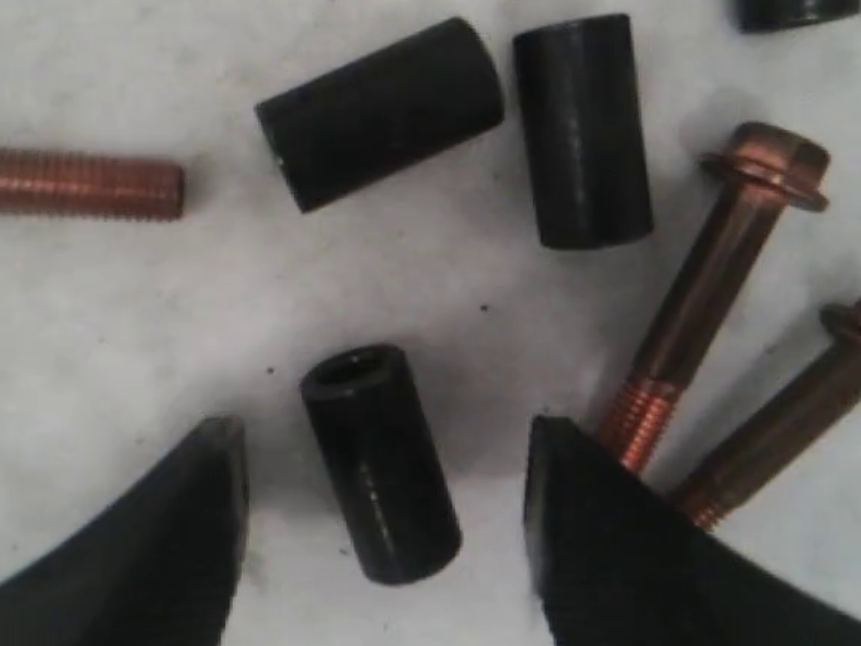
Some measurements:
**What is the length of the black cylindrical sleeve near (379, 466) at its widest or tallest, whichever is longer in cm?**
4 centimetres

**Tell me the width of the black cylindrical sleeve near (379, 466) in the real world. (in cm)**
2 centimetres

**Guess how far the white cloth near (55, 354) is from the lens. (in cm)**
12 centimetres

